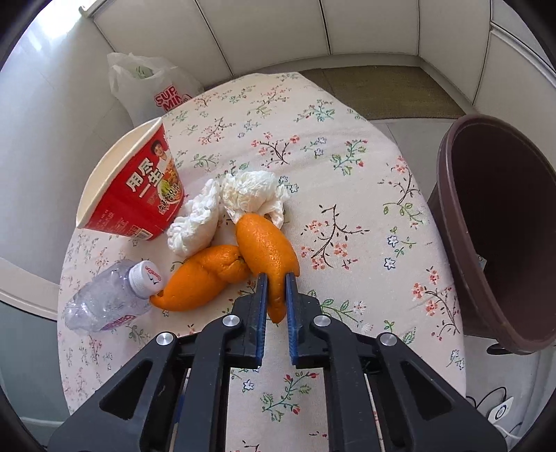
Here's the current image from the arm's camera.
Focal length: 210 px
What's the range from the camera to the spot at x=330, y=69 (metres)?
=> 0.717
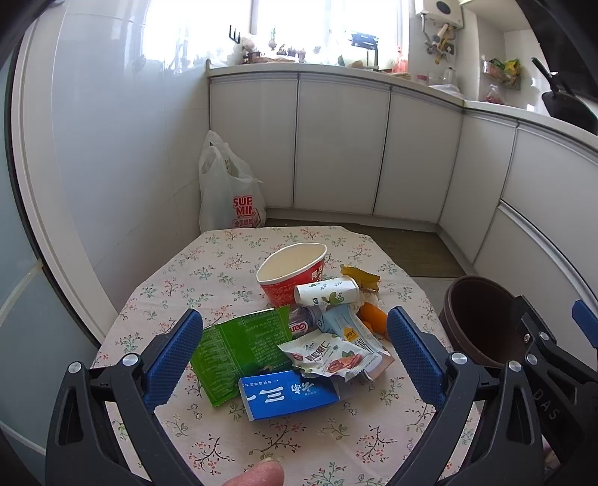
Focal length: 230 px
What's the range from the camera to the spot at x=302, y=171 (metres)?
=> 1.038
